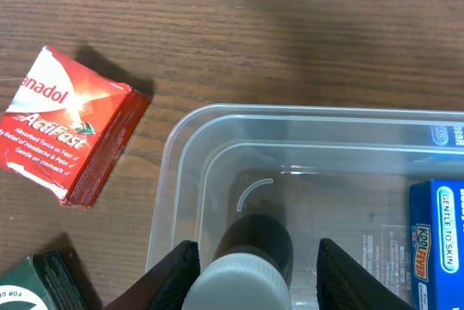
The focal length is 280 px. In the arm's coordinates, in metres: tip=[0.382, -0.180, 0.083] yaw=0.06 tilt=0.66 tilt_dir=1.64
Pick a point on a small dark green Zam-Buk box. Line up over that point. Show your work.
Small dark green Zam-Buk box: at (35, 287)
Going straight down, the gripper lands at: (247, 254)
Offset right in the image ≈ -0.123 m
Offset up in the image ≈ -0.030 m
Image right, in the arm's axes = (cos(yaw), sin(yaw)) = (cos(0.06), sin(0.06)) = (0.998, 0.060)
Image up, in the arm's axes = (-sin(yaw), cos(yaw)) = (-0.060, 0.998)
Move = offset right * image right + offset up * image up = -0.123 * (0.998, 0.060) + (-0.030) * (-0.060, 0.998) = (-0.121, -0.037) m
New position = tip + move = (0.382, -0.180) + (-0.121, -0.037) = (0.261, -0.217) m
Distance to move = sqrt((-0.121)^2 + (-0.037)^2) = 0.127 m
Lined up before moving (within 0.02 m)? 0.127 >= 0.02, so no
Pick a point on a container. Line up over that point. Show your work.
Container: at (329, 163)
Going straight down, the gripper lands at: (247, 254)
Offset right in the image ≈ 0.053 m
Offset up in the image ≈ 0.046 m
Image right, in the arm's axes = (cos(yaw), sin(yaw)) = (cos(0.06), sin(0.06)) = (0.998, 0.060)
Image up, in the arm's axes = (-sin(yaw), cos(yaw)) = (-0.060, 0.998)
Move = offset right * image right + offset up * image up = 0.053 * (0.998, 0.060) + 0.046 * (-0.060, 0.998) = (0.050, 0.049) m
New position = tip + move = (0.382, -0.180) + (0.050, 0.049) = (0.432, -0.131) m
Distance to move = sqrt(0.050^2 + 0.049^2) = 0.070 m
Lined up before moving (within 0.02 m)? 0.070 >= 0.02, so no
